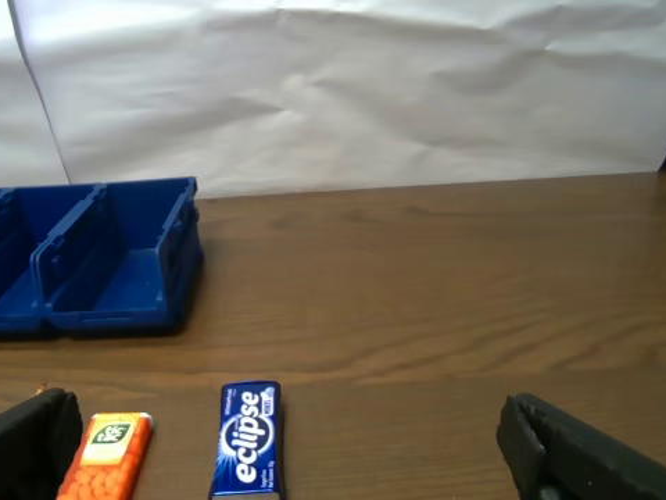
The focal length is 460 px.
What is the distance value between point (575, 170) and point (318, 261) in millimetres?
413

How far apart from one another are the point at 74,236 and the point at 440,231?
1.223 ft

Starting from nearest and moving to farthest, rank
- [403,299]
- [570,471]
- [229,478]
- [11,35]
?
[570,471] → [229,478] → [403,299] → [11,35]

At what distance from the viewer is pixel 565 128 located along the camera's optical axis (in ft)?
2.037

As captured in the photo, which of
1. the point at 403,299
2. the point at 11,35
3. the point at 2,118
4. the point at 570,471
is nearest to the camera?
the point at 570,471

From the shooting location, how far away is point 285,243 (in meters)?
0.499

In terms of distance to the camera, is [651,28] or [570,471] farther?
[651,28]

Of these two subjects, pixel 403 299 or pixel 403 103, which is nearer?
pixel 403 299

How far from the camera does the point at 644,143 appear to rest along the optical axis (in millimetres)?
646

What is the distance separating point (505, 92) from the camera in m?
0.586

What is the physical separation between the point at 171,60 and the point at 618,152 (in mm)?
593

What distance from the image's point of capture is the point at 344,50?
534mm

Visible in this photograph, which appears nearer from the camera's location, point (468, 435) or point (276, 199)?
point (468, 435)

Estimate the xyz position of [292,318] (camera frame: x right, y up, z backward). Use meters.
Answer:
(-0.036, -0.059, -0.386)

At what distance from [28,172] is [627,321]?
67.5 centimetres

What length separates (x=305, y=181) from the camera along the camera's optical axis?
2.006 feet

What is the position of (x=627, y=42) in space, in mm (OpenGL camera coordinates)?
(349, 247, -574)

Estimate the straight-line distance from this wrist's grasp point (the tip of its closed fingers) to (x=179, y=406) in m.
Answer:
0.240

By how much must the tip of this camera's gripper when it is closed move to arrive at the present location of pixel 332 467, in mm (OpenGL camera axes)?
(8, -96, -168)

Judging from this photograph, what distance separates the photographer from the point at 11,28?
473 mm

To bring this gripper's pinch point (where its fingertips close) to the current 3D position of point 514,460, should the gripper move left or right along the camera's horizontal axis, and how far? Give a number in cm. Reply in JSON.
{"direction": "right", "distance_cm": 4.6}

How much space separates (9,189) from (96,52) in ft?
0.608

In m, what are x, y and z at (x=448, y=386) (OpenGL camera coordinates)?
(0.079, -0.095, -0.322)

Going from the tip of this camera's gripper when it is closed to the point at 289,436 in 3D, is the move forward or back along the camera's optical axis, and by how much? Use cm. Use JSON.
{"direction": "forward", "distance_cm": 18.5}

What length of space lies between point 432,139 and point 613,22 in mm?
237

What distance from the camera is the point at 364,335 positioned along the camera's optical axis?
0.368 m

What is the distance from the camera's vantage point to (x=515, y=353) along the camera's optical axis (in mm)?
350
